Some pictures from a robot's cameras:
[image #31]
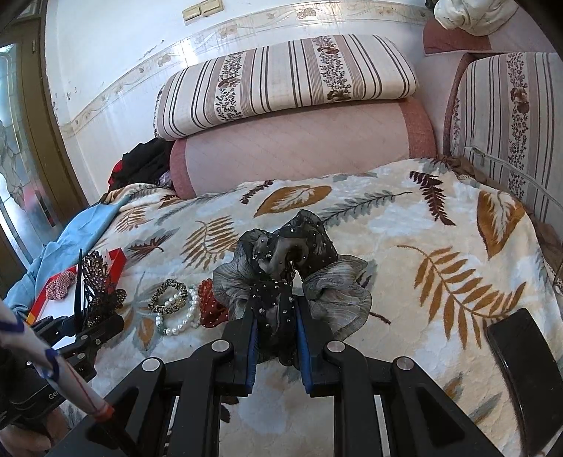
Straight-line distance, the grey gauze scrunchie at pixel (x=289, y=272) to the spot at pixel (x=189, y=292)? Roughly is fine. 204 mm
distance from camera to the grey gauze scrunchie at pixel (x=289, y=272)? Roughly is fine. 126 mm
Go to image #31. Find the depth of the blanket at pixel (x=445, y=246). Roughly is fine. 249 mm
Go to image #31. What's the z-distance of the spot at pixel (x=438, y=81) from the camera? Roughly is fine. 447 mm
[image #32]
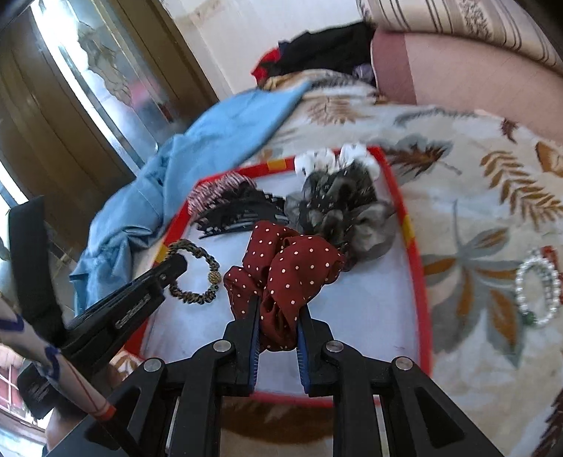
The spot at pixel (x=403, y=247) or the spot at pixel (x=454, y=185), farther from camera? the spot at pixel (x=454, y=185)
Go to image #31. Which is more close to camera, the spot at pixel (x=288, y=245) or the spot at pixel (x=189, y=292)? the spot at pixel (x=288, y=245)
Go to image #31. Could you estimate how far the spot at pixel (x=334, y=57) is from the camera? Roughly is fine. 464 mm
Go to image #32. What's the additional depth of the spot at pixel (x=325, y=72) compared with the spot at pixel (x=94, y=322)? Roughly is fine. 423 mm
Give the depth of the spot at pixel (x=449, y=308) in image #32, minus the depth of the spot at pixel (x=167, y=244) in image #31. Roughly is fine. -267 mm
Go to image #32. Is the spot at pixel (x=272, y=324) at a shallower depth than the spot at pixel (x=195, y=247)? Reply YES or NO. YES
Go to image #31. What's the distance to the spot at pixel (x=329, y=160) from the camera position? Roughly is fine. 558 mm
